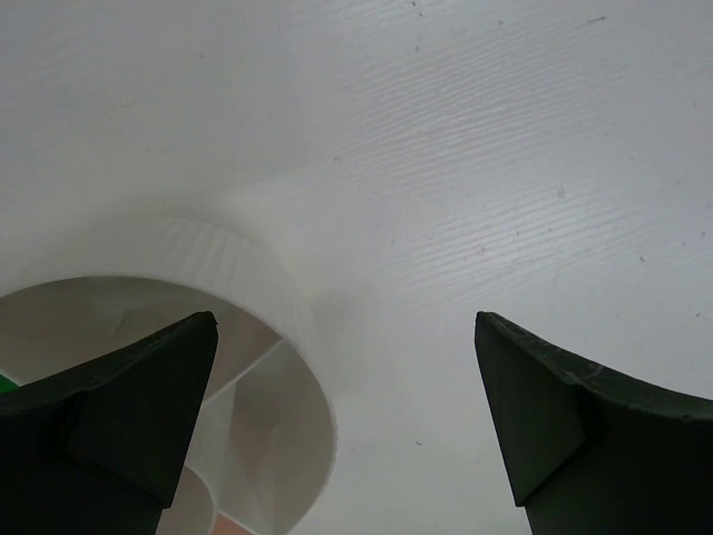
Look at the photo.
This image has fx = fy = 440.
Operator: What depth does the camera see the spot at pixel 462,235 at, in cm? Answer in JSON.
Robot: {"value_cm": 25.1}
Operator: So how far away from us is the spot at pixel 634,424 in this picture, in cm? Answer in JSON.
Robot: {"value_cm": 6.3}
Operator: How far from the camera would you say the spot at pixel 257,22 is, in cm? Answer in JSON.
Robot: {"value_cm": 19.4}
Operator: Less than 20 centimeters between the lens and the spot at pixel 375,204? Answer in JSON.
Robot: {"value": false}
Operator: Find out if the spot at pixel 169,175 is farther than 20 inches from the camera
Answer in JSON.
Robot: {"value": false}
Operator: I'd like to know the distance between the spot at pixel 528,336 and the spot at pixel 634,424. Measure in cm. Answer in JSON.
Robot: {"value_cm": 5.2}
